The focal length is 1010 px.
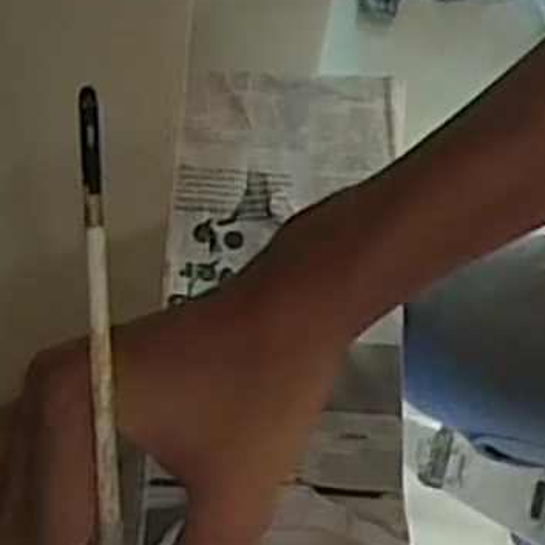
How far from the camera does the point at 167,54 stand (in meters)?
0.42

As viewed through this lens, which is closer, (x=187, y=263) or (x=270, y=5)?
(x=187, y=263)

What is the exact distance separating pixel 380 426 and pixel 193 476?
225 millimetres

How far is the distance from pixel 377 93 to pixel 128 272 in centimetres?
25.1

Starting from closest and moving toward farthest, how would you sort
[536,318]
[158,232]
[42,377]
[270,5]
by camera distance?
[42,377], [158,232], [536,318], [270,5]

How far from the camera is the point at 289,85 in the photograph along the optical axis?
1.930 feet

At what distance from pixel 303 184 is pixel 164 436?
0.29 m

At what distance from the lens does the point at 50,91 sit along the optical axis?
413 millimetres

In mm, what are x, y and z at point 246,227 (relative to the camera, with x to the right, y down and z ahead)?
(-14, -24, 554)

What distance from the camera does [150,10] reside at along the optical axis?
42.8 cm

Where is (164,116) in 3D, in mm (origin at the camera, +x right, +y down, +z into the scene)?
(-44, -63, 412)

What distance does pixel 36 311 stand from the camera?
0.38 metres

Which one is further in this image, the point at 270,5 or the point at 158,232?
the point at 270,5

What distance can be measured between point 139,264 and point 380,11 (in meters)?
2.57

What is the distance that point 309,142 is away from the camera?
573 mm

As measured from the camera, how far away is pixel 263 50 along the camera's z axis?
2.210ft

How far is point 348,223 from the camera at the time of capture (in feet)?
1.08

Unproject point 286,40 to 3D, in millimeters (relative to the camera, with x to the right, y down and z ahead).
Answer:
(9, -151, 667)

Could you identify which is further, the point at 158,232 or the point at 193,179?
the point at 193,179

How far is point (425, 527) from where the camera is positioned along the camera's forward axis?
2197 mm

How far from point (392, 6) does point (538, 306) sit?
2449mm

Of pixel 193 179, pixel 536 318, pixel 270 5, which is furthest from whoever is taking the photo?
pixel 270 5

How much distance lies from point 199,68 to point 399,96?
115 mm
